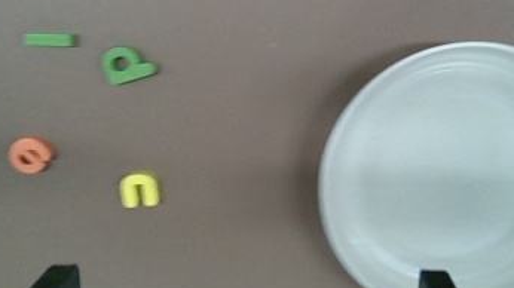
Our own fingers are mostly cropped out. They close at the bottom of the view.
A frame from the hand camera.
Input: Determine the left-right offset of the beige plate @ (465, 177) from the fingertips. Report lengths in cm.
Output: Best guess: 13.7 centimetres to the right.
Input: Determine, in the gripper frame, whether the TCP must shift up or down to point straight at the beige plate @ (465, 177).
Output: The gripper should go down.
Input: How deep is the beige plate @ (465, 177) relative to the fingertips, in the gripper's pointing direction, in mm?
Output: Roughly 241 millimetres ahead of the tips.
